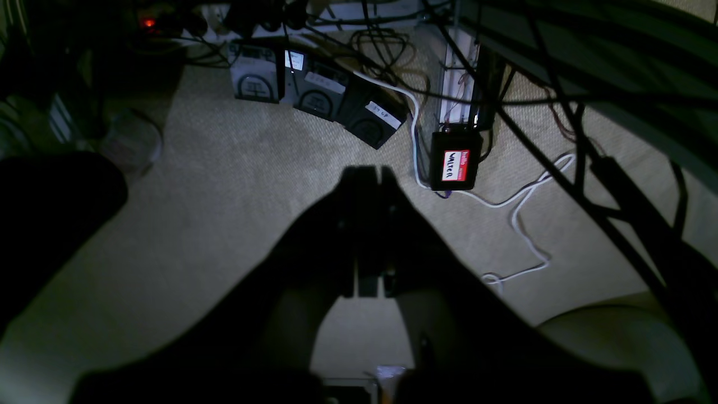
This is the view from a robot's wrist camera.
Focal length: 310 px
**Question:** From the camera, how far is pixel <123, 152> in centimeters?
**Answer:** 62.8 cm

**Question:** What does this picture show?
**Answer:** A dim view past a dark gripper of a beige surface with small labelled black boxes and tangled black and white cables.

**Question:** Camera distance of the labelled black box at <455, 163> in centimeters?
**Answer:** 56.0 cm

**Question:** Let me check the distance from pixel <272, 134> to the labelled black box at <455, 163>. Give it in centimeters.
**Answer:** 35.9 cm

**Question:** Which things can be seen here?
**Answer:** Black blocks with labels, cables, gripper, small red light

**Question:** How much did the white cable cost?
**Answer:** The photo can't tell.

